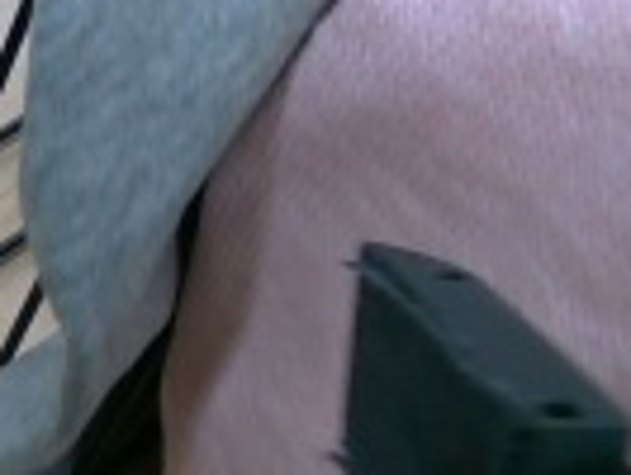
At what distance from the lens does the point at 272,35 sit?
0.420ft

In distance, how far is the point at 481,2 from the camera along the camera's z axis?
12.6cm

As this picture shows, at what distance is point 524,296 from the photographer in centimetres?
12.8

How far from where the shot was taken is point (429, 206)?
0.133 m

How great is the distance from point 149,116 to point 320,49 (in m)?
0.025

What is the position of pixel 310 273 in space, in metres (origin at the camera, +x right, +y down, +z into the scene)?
(-0.001, 0.005, 0.144)

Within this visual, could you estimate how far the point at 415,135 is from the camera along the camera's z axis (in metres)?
0.131

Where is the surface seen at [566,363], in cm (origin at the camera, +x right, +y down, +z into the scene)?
(1.8, 1.0, 8.4)

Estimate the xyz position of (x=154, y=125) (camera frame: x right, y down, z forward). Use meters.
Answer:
(-0.019, -0.013, 0.122)

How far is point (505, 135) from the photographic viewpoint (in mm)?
125

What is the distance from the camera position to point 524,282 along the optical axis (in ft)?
0.420

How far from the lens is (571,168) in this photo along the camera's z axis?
122 millimetres

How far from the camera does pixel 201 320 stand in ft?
0.536
